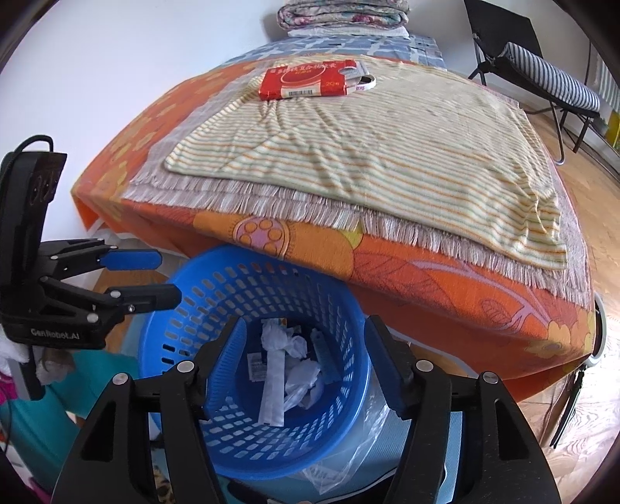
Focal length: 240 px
In this photo, of the spot at pixel <166, 77> and the spot at pixel <480, 247>, the one closer to the camera is the spot at pixel <480, 247>.
The scene depth at the spot at pixel <316, 391> is 35.2 centimeters.
Comparing how far the spot at pixel <164, 256> and the spot at pixel <167, 316> are from the camera, the farther is the spot at pixel <164, 256>.
In this image, the depth of the spot at pixel <466, 412> is roughly 5.6 centimeters.
The depth of the spot at pixel <162, 183> is 26.6 centimeters.
